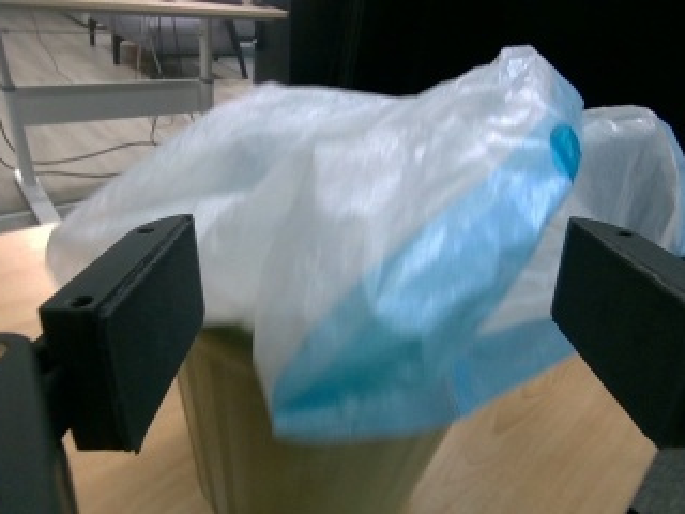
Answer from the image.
the point at [223, 416] camera depth	8.3 inches.
farther from viewpoint the point at [88, 343] vs the point at [559, 448]	The point at [559, 448].
depth at the point at [140, 335]	3.0 inches.
the point at [61, 193] z distance from camera	71.2 inches.
